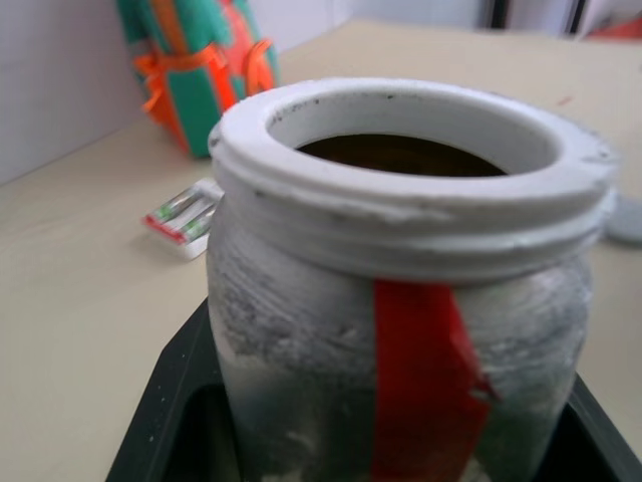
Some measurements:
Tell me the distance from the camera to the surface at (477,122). approximately 2.5 in
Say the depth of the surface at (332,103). approximately 2.5 in
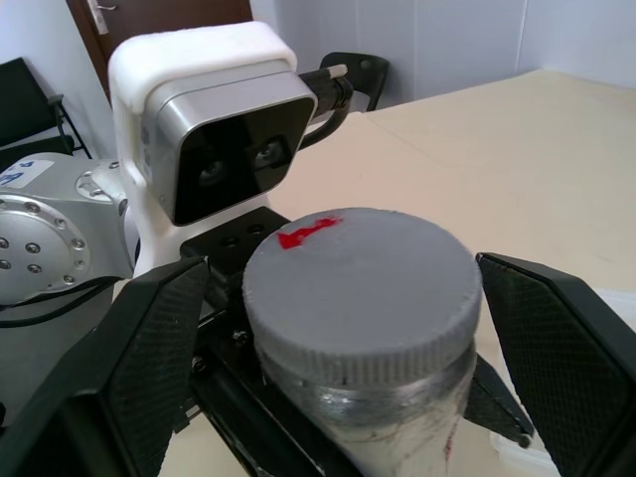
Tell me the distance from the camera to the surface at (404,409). approximately 2.8 in
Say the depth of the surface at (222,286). approximately 4.6 in
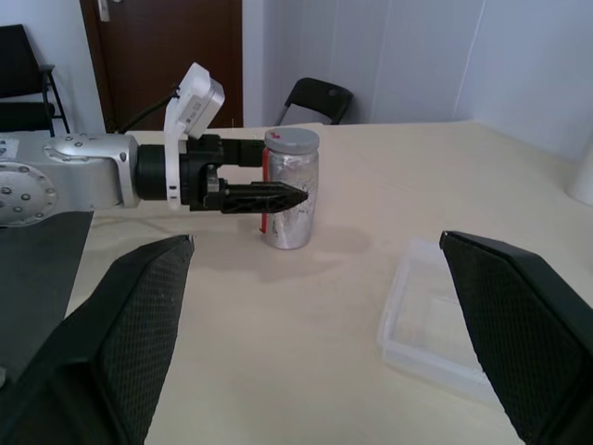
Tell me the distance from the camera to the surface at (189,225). approximately 15.1 in
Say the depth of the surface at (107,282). approximately 2.7 in
